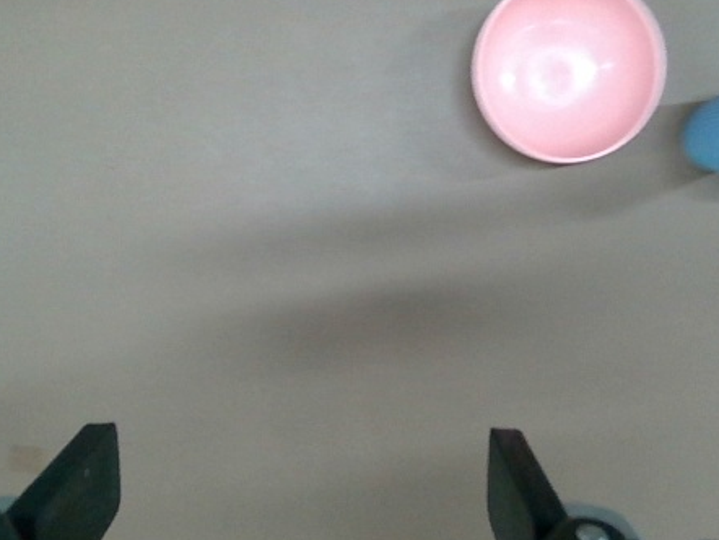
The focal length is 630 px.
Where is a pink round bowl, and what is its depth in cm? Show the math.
Position in the image: (568, 54)
Edge pixels: (472, 67), (666, 67)
Size in the image = 666 − 472 = 194 px
Physical size ≈ 13.7 cm
Distance = focal length × physical size / size in the image = 630 × 13.7 / 194 = 44.5 cm
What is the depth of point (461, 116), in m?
0.508
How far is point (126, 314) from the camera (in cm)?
52.5
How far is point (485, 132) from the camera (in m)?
0.509
